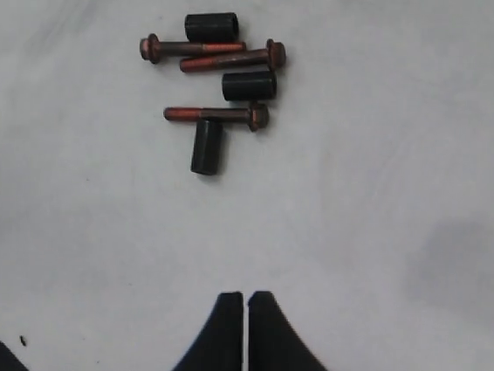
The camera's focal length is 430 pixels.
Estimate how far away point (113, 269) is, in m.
0.30
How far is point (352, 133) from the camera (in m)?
0.27
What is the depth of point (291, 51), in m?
0.28
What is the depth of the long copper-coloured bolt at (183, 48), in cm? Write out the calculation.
Real size ≈ 7.2 cm
Endpoints: (140, 48), (245, 48)
Apparent size = 245 − 140 = 105 px
Distance from the camera = focal length × real size ÷ apparent size = 430 × 7.2 ÷ 105 = 29.5 cm
